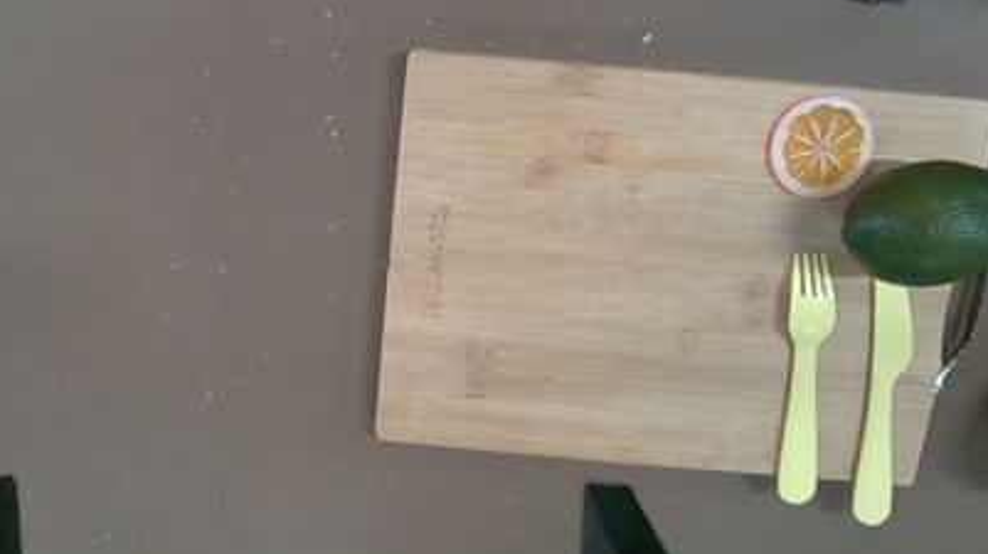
Q: In the direction the fingers point, how far is the cutting board @ (664, 264) ahead of the jaws?
A: 376 millimetres
Q: The cutting board @ (664, 264) - right of the hand or not? Write 1 for yes and 0 for no.
A: 1
